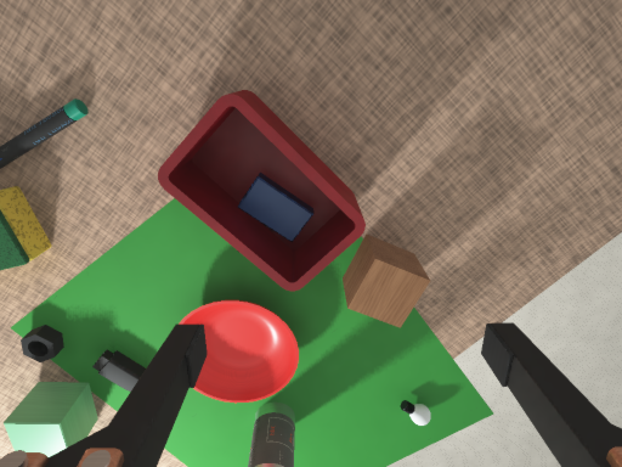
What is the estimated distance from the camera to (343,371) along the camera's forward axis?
17.13 inches

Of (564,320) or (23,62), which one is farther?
(564,320)

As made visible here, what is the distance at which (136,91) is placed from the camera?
317 mm

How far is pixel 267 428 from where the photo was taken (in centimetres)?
41.9

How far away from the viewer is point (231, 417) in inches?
18.15

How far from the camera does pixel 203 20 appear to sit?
0.297 m

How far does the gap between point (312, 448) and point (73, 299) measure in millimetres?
333

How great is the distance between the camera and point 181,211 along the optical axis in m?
0.358

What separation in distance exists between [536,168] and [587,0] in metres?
0.132

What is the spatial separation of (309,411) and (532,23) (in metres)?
0.448

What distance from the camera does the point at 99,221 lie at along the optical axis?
1.186ft

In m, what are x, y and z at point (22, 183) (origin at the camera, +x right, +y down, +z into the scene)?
(-0.262, -0.046, 0.346)

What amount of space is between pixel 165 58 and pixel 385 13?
0.179 metres

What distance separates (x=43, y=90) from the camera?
316mm

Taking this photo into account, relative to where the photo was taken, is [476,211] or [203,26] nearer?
[203,26]

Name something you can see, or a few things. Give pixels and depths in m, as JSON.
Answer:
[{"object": "nut", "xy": [38, 348], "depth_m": 0.408}, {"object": "block", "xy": [276, 207], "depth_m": 0.336}, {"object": "bin", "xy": [236, 170], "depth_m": 0.340}, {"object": "bowl", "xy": [243, 352], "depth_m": 0.418}, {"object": "plug", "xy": [119, 369], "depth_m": 0.407}, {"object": "bulb", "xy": [417, 412], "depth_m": 0.437}]

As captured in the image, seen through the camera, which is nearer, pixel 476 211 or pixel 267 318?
pixel 476 211

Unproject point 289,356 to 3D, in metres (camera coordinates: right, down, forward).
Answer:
(-0.022, 0.130, 0.401)
